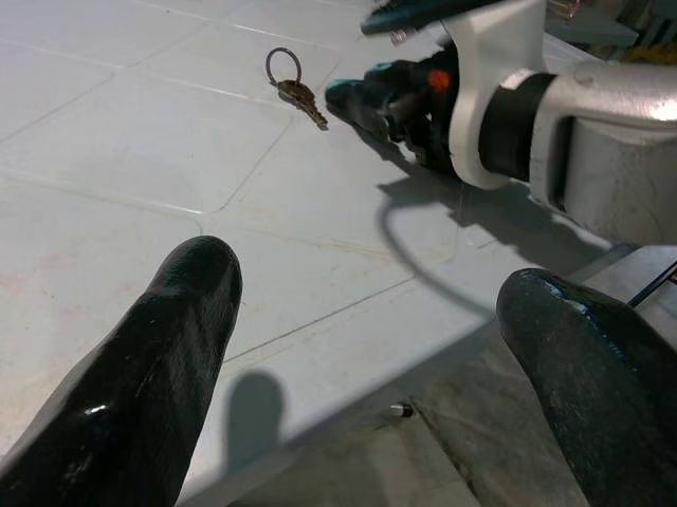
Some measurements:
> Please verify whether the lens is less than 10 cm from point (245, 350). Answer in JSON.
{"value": false}
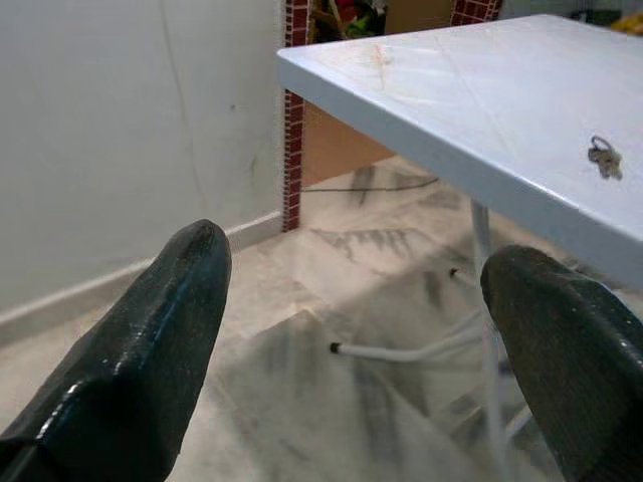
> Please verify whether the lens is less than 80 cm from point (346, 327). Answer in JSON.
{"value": false}
